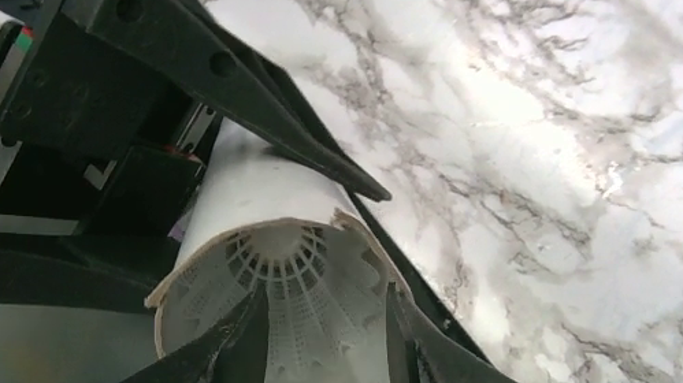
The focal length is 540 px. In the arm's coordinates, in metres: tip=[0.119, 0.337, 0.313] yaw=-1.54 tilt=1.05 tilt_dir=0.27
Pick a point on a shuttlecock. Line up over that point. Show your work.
Shuttlecock: at (304, 293)
Where the gripper would land: (349, 304)
Gap right in the image ≈ -0.021 m
Gap up in the image ≈ 0.004 m
Image right, in the arm's axes = (cos(yaw), sin(yaw)) = (cos(-1.54), sin(-1.54)) = (0.031, -1.000)
Image up, in the arm's axes = (-sin(yaw), cos(yaw)) = (1.000, 0.031)
Move = gap right * image right + gap up * image up = -0.021 * (0.031, -1.000) + 0.004 * (1.000, 0.031) = (0.003, 0.021) m
Target = tip + move = (0.119, 0.337) + (0.003, 0.021) = (0.122, 0.358) m
Distance to move = sqrt(0.003^2 + 0.021^2) = 0.021 m
Lined up before moving (within 0.02 m)? 0.021 >= 0.02, so no
